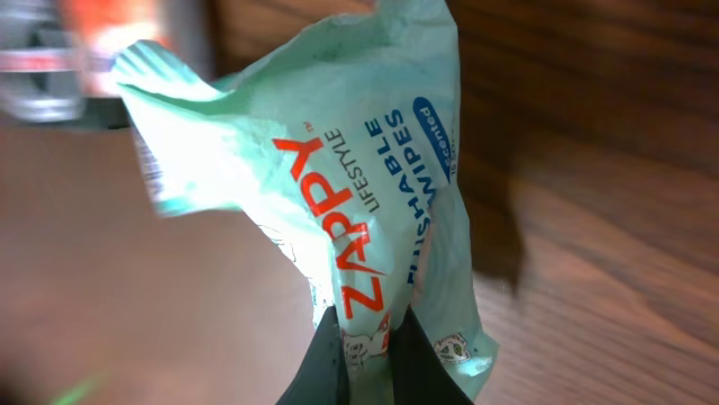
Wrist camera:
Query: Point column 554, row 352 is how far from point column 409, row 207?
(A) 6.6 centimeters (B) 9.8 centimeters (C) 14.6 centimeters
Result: (B)
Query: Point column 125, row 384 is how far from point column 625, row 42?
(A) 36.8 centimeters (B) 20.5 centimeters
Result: (A)
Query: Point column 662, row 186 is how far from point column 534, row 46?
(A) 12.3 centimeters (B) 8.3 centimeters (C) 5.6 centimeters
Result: (C)
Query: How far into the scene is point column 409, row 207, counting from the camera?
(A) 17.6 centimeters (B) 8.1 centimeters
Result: (B)
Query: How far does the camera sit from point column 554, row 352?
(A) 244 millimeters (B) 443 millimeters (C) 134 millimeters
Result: (C)
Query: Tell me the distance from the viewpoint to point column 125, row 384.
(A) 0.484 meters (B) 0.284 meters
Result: (B)
